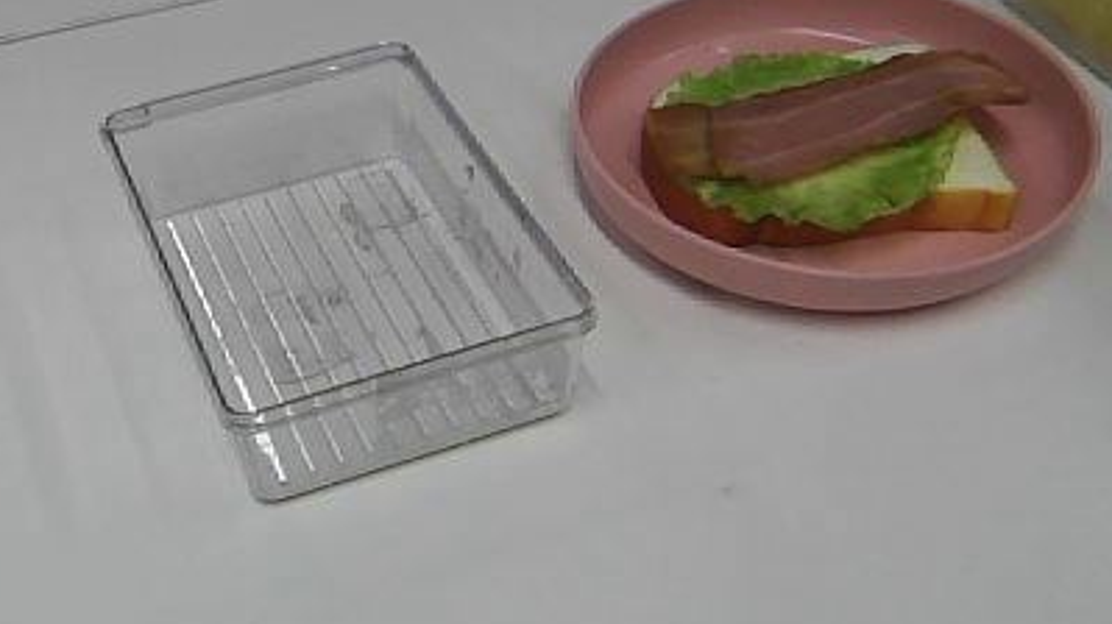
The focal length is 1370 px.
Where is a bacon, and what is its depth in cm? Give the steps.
Position in the image: (787, 135)
Edges: (656, 157), (1016, 81)
Apparent span = √((1016 - 656)² + (157 - 81)²) = 368 px
Actual span ≈ 15.1 cm
Distance = focal length · actual span / apparent span = 1370 · 15.1 / 368 = 56.2 cm
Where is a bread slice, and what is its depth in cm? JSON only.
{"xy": [974, 199], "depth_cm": 53.8}
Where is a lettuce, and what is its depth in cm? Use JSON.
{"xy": [876, 185], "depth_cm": 53.7}
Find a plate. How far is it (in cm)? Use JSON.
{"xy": [1049, 137], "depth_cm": 56.5}
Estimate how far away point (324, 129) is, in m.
0.59
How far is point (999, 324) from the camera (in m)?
0.52
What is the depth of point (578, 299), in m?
0.47
